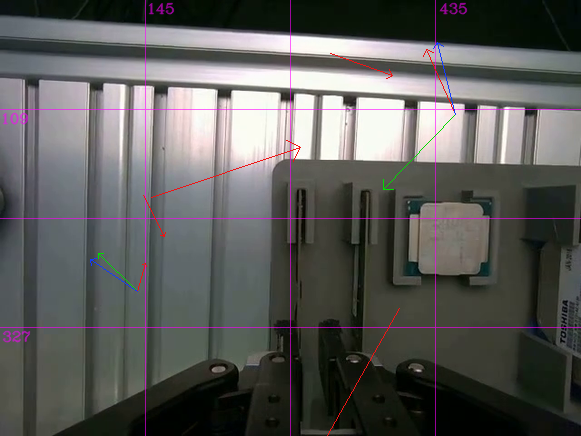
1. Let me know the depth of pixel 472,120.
Approximately 23.2 cm
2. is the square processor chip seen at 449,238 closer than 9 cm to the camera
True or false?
False
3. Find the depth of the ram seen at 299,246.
Approximately 20.1 cm
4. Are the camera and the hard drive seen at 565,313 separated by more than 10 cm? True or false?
True
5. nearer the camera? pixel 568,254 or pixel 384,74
Pixel 568,254
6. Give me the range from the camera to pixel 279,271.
Approximately 22.5 cm
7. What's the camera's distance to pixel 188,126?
Approximately 22.6 cm
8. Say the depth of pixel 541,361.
Approximately 20.9 cm
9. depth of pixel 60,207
Approximately 22.5 cm
